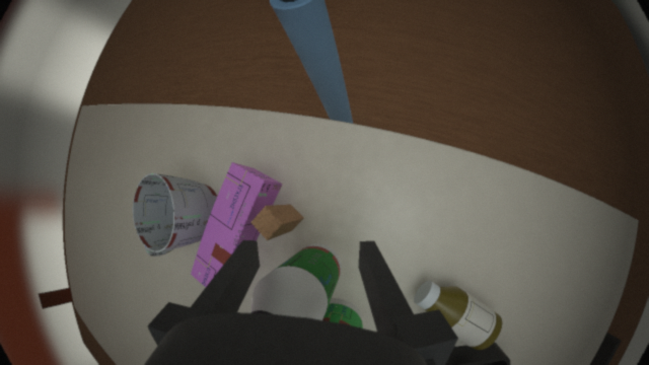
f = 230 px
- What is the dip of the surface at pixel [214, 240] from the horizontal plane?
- 0°.
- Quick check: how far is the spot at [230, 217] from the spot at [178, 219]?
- 0.059 m.
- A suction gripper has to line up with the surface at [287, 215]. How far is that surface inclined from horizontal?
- 90°.
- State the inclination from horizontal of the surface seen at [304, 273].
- 89°.
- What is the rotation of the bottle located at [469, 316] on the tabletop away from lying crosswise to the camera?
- 35°.
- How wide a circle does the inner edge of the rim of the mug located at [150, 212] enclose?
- 0.089 m.
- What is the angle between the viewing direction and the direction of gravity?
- 12°.
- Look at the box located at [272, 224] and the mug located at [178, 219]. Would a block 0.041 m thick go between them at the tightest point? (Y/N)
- Y.
